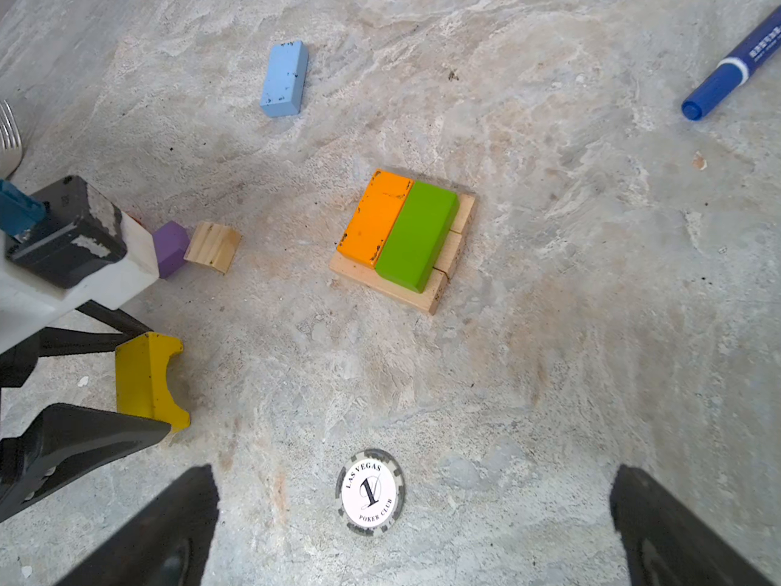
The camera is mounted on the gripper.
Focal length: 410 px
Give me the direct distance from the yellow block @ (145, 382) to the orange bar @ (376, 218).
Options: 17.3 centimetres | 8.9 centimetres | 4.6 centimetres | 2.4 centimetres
17.3 centimetres
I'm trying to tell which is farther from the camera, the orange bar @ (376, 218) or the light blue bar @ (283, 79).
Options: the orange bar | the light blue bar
the light blue bar
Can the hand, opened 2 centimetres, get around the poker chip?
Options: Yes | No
No
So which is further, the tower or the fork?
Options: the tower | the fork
the fork
